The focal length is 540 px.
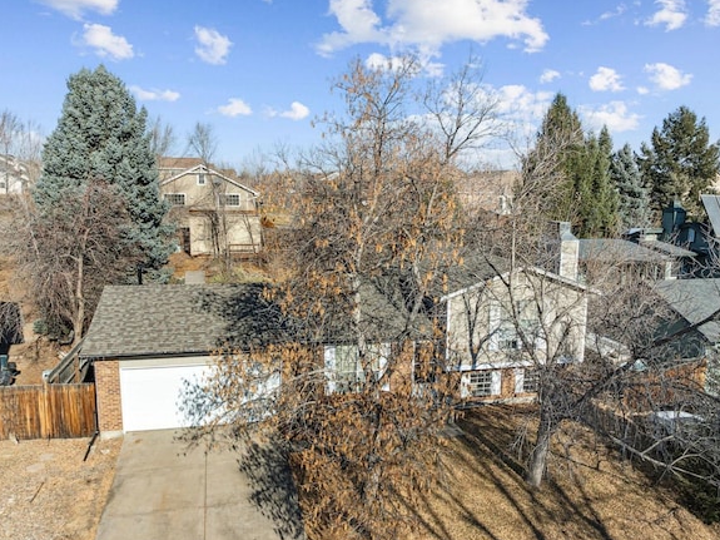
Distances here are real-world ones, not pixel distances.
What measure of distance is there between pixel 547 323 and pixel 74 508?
1310 cm

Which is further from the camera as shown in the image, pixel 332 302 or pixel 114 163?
pixel 114 163

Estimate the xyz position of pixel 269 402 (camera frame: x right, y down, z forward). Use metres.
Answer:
(-1.65, 2.43, 9.88)

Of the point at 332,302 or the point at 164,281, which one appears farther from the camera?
the point at 164,281

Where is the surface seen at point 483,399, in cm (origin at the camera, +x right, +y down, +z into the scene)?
(381, 396, 1642)

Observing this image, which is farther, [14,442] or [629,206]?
[629,206]

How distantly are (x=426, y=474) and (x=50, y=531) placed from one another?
6792 millimetres

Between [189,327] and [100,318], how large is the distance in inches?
92.7

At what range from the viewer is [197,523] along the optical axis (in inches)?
396

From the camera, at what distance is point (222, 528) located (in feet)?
32.5

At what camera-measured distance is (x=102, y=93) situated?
23744 mm

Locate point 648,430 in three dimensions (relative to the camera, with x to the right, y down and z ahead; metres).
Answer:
(7.30, 4.06, 13.43)

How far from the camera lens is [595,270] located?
22232mm

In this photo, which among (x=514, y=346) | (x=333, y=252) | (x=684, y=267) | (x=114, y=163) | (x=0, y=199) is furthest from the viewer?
(x=0, y=199)

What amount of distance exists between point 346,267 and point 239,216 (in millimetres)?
28231

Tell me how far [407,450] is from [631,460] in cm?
796

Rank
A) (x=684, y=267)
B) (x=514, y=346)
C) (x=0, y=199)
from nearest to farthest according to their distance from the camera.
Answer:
1. (x=514, y=346)
2. (x=684, y=267)
3. (x=0, y=199)

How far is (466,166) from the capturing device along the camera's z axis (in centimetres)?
1561

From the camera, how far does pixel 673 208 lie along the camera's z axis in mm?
35048

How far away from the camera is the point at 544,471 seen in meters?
12.5

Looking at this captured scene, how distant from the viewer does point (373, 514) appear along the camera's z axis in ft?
30.0

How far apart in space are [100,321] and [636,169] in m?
43.9

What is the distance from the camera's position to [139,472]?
11.9m
